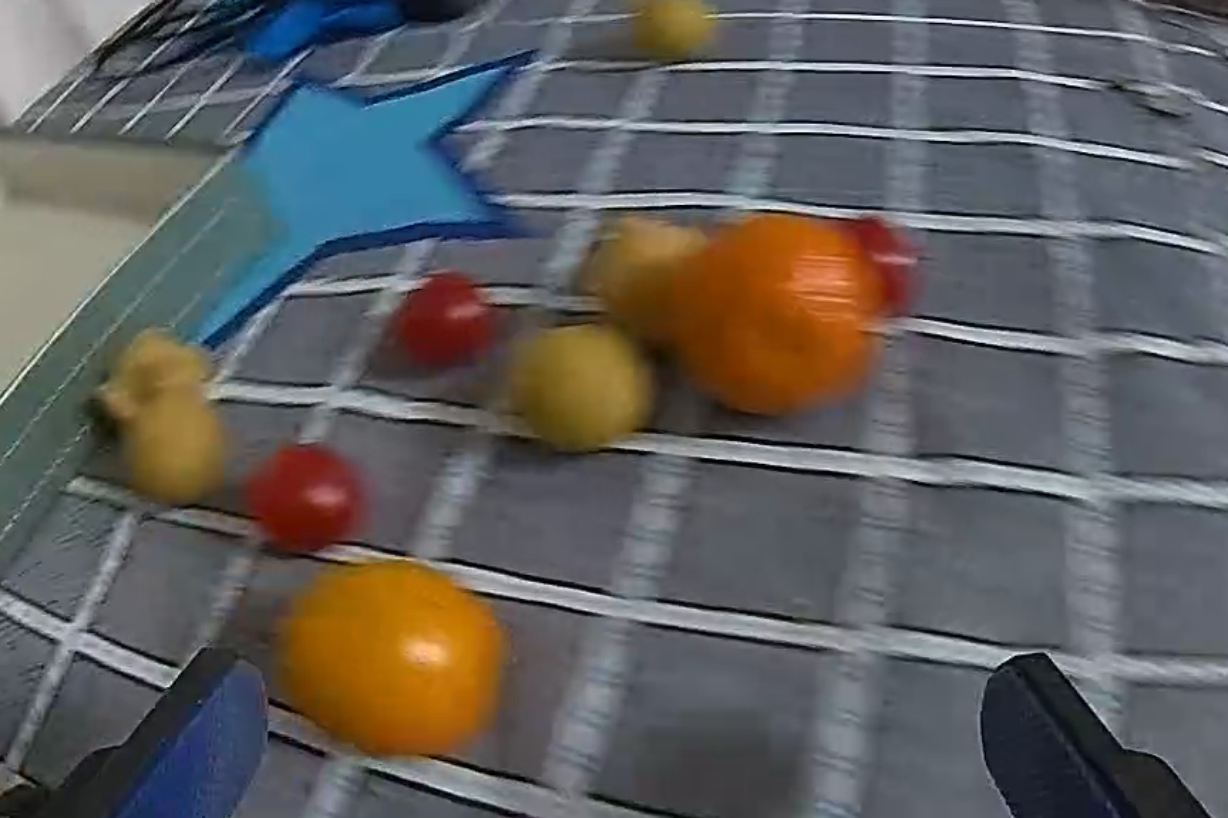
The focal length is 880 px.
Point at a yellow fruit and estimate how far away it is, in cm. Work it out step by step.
Pixel: (575, 380)
Opposite edges: (511, 389), (652, 389)
Size in pixels = 652 - 511 = 141 px
Real size ~ 2.7 cm
Distance = focal length * real size / size in pixels = 880 * 2.7 / 141 = 16.9 cm
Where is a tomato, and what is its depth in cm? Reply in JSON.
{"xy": [306, 497], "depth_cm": 15.6}
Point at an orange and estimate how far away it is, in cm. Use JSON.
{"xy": [384, 650], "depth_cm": 12.1}
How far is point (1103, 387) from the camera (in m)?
0.161
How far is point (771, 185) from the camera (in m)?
0.217
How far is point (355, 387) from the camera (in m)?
0.188
